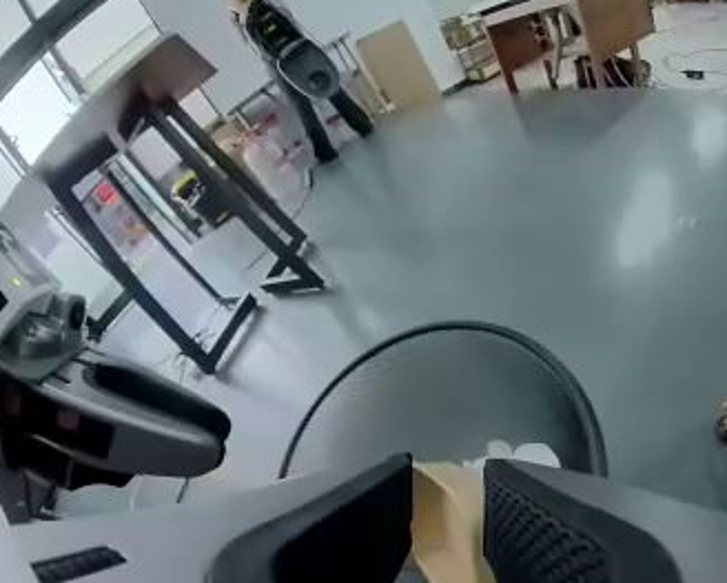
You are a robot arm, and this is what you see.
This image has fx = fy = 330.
camera to pixel column 424, row 16 distance pls
Tell me briefly.

Maybe 3.159 m.

which is deeper pixel column 346, row 351 or pixel column 156, row 313
Tell me briefly.

Farther: pixel column 156, row 313

which one is more distant pixel column 466, row 182 or pixel column 652, row 318
Answer in a sentence.

My answer is pixel column 466, row 182.

Answer this for the image: pixel column 251, row 393 closer to the camera than pixel column 719, row 360?

No

